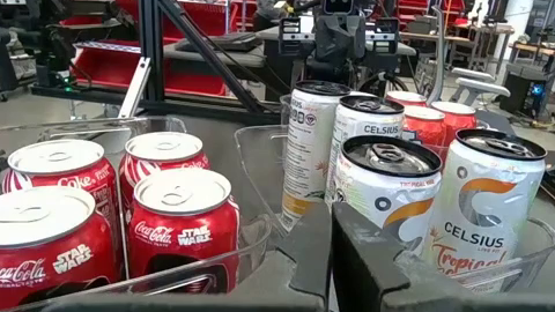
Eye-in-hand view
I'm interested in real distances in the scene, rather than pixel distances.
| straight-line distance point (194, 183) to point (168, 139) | 7.0 centimeters |
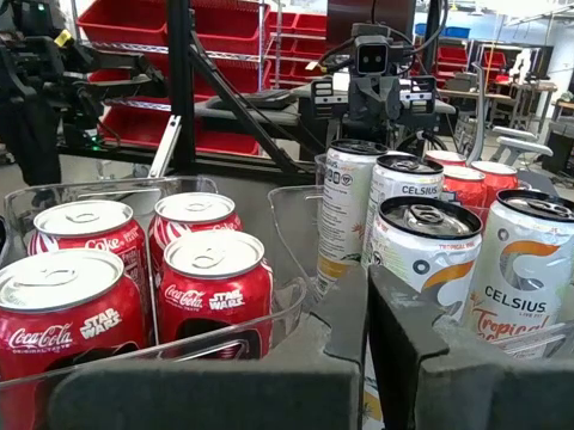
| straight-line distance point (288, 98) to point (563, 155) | 362.6 centimeters |
